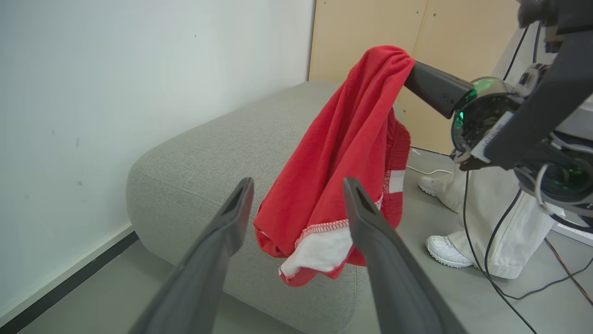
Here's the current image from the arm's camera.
viewer distance to the floor seen at (460,300): 62 cm.
the wooden panel seen at (370,28) distance from viewpoint: 129 cm.
estimated depth of pixel (482,24): 111 cm.
pixel (291,225) vs pixel (318,88) nearer camera: Pixel (291,225).
